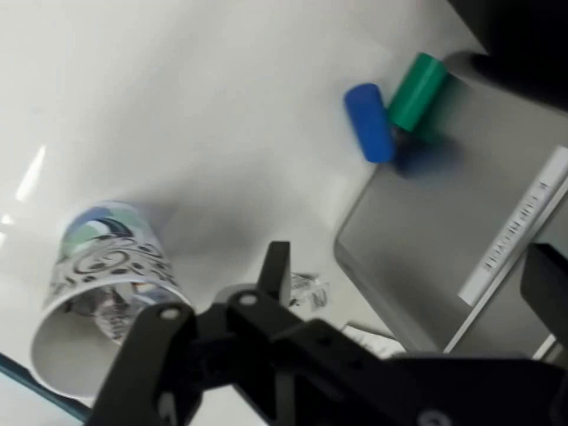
Tell me the distance from the viewpoint to pixel (x=438, y=23). Give it in centimetres. A rough figure will do. Return JSON. -> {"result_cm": 35}
Checking: how far is pixel (x=409, y=293) from my camera right now (centimetres)? A rough figure will do. Return JSON. -> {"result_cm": 33}
Which sits closer to the camera, pixel (x=503, y=326) or pixel (x=232, y=393), in this frame? Return JSON. -> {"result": "pixel (x=503, y=326)"}
Determine the distance from pixel (x=248, y=99) to pixel (x=232, y=393). Give it in centimetres. A rough figure will do. Return JSON. -> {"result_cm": 32}
